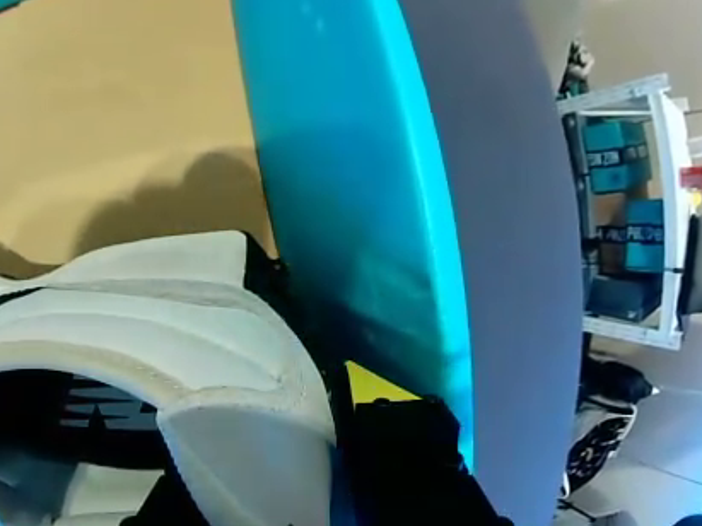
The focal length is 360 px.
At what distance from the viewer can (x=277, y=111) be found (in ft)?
0.468

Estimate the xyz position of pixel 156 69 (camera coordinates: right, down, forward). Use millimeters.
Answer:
(-107, -107, 157)

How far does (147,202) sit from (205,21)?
0.374 ft

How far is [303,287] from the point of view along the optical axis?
170 millimetres

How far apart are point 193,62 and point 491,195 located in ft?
0.766

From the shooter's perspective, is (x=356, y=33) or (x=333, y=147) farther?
(x=333, y=147)

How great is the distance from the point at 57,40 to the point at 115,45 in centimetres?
4.2

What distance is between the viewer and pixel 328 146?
0.354ft

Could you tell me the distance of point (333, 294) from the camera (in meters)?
0.137

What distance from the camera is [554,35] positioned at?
2.196 feet

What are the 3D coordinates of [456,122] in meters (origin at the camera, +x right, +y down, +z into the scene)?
(0.082, -0.105, 0.251)

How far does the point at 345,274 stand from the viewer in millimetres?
122

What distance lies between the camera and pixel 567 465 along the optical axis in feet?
3.027

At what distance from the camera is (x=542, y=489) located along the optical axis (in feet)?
1.222

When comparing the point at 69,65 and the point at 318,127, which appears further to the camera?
the point at 69,65

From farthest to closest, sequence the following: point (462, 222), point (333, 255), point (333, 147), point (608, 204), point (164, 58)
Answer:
point (608, 204)
point (462, 222)
point (164, 58)
point (333, 255)
point (333, 147)

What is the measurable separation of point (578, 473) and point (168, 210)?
4.437 ft

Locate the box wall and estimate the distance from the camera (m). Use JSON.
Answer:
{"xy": [328, 118], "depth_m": 0.103}
